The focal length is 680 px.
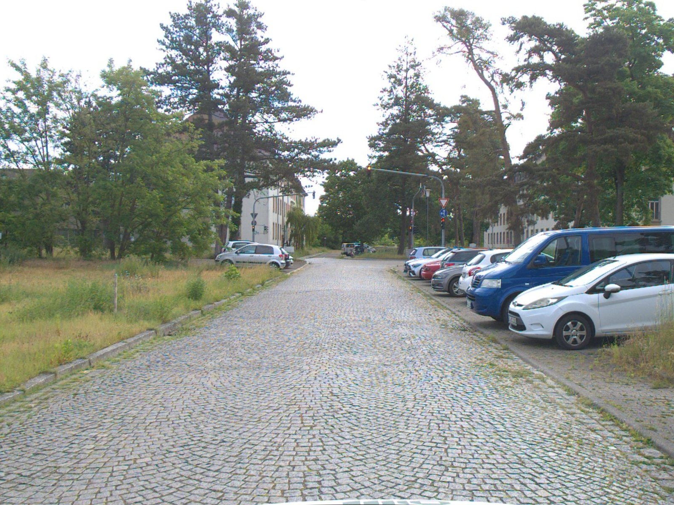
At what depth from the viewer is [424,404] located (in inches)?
263

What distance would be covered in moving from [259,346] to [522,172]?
29.6 meters

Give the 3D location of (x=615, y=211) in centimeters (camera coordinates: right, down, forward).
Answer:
(2051, -288, 4942)

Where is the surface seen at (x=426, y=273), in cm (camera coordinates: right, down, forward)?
(362, 80, 2748)

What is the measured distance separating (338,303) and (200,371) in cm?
960

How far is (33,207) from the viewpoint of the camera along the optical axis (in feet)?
115

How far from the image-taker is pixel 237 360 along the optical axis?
9.32 m

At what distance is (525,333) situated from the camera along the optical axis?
11288 millimetres

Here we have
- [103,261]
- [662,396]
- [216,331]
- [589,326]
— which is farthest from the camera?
[103,261]

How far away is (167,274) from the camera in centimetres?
3035

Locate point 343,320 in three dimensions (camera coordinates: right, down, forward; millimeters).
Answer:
(144, 1347, 14108)

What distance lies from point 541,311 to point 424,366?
3044mm

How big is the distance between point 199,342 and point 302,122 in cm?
4934

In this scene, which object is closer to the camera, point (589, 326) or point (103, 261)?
point (589, 326)

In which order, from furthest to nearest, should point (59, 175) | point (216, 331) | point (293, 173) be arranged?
1. point (293, 173)
2. point (59, 175)
3. point (216, 331)

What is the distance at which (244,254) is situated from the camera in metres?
36.5

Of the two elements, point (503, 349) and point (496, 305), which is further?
point (496, 305)

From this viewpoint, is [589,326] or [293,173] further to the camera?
[293,173]

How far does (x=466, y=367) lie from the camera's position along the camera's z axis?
358 inches

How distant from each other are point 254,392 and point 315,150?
51.4m

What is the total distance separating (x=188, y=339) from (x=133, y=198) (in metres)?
23.2

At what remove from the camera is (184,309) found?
15.2 m

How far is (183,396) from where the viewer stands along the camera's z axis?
7.10 meters
